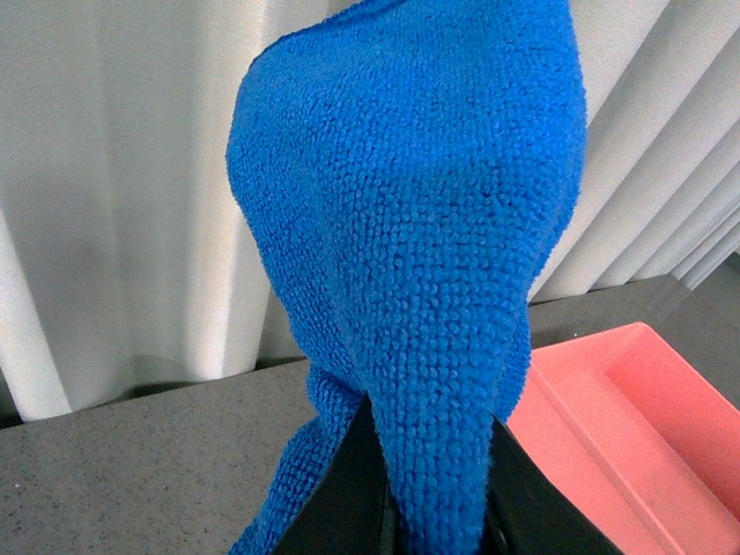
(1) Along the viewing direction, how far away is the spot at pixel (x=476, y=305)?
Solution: 6.6 cm
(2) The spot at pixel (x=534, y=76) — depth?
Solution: 8.5 cm
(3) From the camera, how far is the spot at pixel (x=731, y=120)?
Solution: 61.6 cm
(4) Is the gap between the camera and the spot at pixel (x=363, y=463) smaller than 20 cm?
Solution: Yes
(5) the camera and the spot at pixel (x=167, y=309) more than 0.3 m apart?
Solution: Yes
